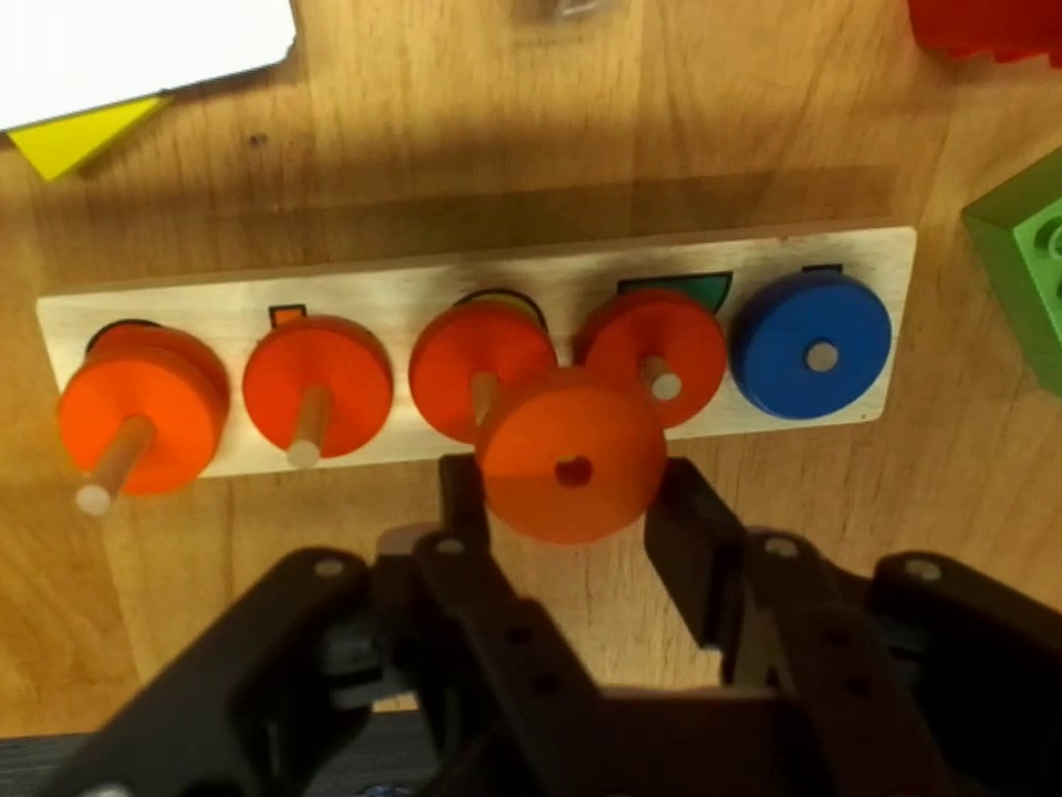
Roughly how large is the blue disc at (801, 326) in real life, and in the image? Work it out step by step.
True size ≈ 3.6 cm
Edge pixels: (781, 279), (839, 410)
Size in pixels = sqrt((839 - 781)^2 + (410 - 279)^2) = 143 px
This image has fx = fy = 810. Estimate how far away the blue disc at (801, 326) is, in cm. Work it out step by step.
Distance = focal length * true size / size in pixels = 810 * 3.6 / 143 = 20.4 cm
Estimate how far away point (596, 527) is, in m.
0.163
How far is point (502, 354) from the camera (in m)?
0.188
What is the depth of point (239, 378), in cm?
20.1
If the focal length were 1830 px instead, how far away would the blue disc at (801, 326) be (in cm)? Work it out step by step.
Distance = focal length * true size / size in pixels = 1830 * 3.6 / 143 = 46.1 cm
